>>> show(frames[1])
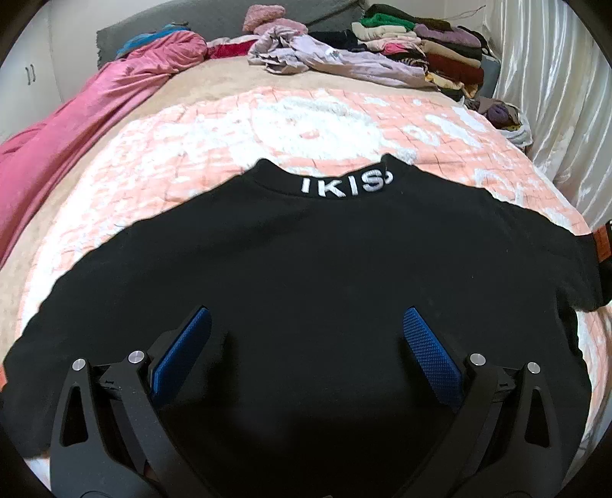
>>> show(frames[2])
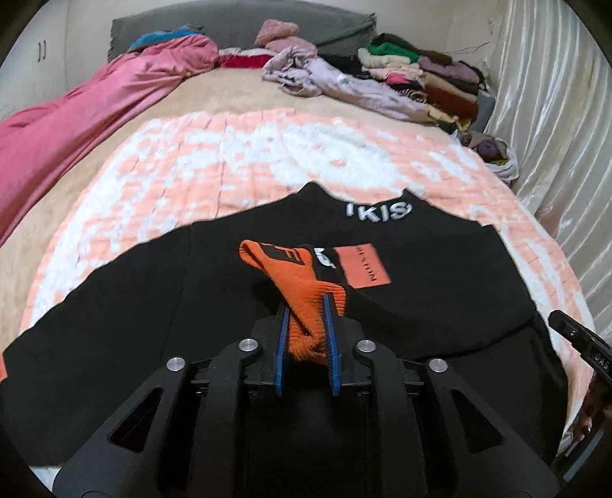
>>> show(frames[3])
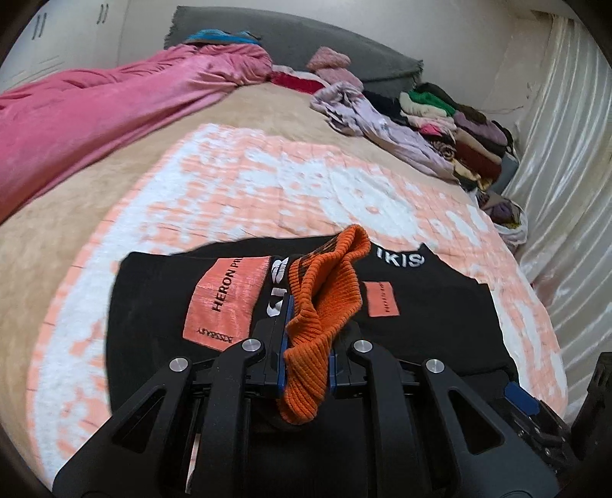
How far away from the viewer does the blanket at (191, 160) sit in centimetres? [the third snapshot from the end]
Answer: Depth: 24.7 cm.
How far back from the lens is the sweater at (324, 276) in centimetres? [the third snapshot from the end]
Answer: It's 14.7 cm away.
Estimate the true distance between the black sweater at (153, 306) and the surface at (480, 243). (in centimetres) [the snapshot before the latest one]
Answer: They're about 35.3 cm apart.
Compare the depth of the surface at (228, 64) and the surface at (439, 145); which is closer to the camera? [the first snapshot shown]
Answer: The surface at (439, 145) sits closer.
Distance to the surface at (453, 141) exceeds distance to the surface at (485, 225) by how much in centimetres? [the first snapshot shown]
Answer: 14.0 cm more distance.
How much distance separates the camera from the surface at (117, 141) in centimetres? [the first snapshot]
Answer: The surface at (117, 141) sits about 32.8 cm away.
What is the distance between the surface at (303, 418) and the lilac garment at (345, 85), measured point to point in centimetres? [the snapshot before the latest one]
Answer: Straight line: 89.2 cm.
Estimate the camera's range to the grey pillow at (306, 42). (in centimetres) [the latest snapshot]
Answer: About 131.5 cm.
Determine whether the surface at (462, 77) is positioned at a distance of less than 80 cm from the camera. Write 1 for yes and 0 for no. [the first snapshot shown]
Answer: 0
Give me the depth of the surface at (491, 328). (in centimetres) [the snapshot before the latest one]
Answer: That's 16.6 cm.
